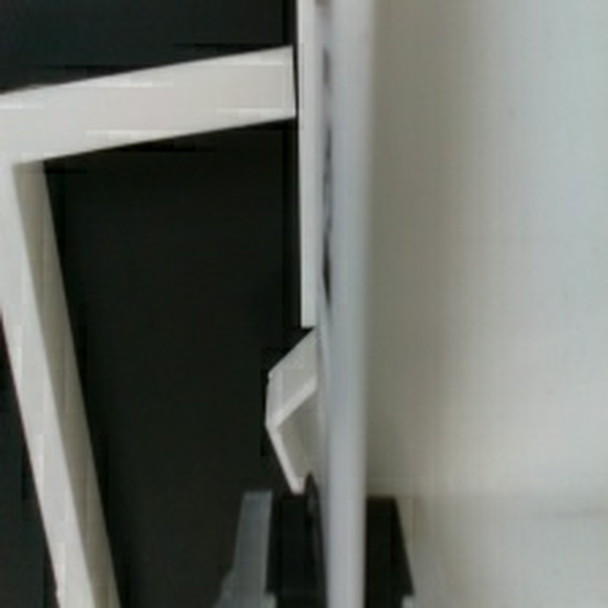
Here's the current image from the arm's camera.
Camera distance of the spot at (185, 318)?
(A) 27.6 cm (B) 15.9 cm (C) 9.2 cm
(A)
Give the depth of the spot at (240, 324) relative to the camera.
(A) 86.8 cm (B) 49.1 cm (C) 15.7 cm (D) 27.8 cm
(D)
If I'm looking through this camera, how far away is the spot at (126, 36)?
(A) 3.1 cm (B) 6.1 cm (C) 12.3 cm (D) 24.7 cm
(D)
